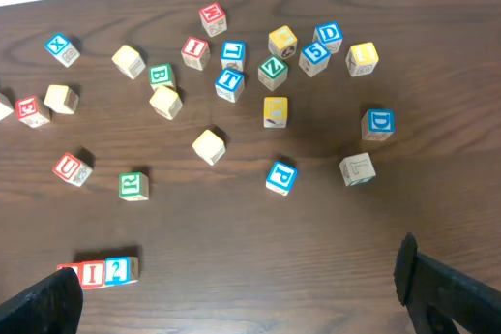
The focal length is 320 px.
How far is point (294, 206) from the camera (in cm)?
40.2
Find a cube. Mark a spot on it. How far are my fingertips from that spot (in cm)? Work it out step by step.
Where the fingertips would meet: pixel (231, 288), depth ≈ 9.5 cm
Cube: pixel (358, 173), depth ≈ 37.6 cm
Forward = object depth − fingertip depth = 37.6 − 9.5 = 28.1 cm
Right of the fingertips ≈ 15.2 cm
Down from the fingertips ≈ -3.4 cm
Straight-line distance = √(forward² + right² + down²) = √(28.1² + 15.2² + (-3.4)²) = 32.1 cm
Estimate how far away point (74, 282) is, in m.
0.09
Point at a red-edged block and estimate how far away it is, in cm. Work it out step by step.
Position in the image: (94, 267)
Edges: (92, 261), (92, 288)
Size in pixels = 288 − 261 = 27 px
True size ≈ 3.0 cm
Distance = focal length × true size / size in pixels = 320 × 3.0 / 27 = 35.6 cm
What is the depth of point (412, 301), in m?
0.09
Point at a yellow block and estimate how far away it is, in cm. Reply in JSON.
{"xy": [283, 38], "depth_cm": 43.6}
